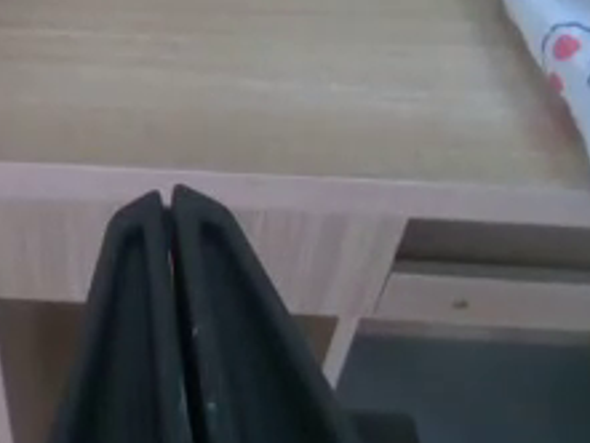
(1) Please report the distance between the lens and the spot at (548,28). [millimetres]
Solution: 605 millimetres
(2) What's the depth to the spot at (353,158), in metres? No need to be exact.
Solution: 0.56 metres
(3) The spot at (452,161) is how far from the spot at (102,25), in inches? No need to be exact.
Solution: 10 inches
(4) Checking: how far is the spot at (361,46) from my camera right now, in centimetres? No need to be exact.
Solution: 64 centimetres
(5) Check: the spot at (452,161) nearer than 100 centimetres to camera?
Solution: yes
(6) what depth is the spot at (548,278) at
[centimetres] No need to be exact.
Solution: 67 centimetres
